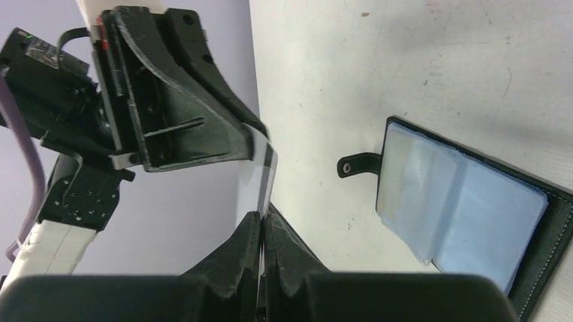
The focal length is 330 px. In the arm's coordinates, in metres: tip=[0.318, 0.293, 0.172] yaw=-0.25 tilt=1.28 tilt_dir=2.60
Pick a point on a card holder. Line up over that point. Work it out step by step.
Card holder: at (561, 217)
Going straight down, the gripper lands at: (521, 162)
Offset right in the picture ≈ 0.033 m
Offset up in the picture ≈ -0.013 m
Picture right, in the arm's axes = (cos(yaw), sin(yaw)) = (cos(-0.25), sin(-0.25)) = (0.969, -0.247)
Picture up, in the arm's axes = (-sin(yaw), cos(yaw)) = (0.247, 0.969)
Move = offset right × picture right + offset up × picture up = 0.033 × (0.969, -0.247) + (-0.013) × (0.247, 0.969) = (0.029, -0.021) m
New position = tip + move = (0.318, 0.293) + (0.029, -0.021) = (0.347, 0.272) m
Length of the move = √(0.029² + (-0.021)²) = 0.036 m
Lined up to begin with (within 0.02 m)? 0.036 ≥ 0.02, so no
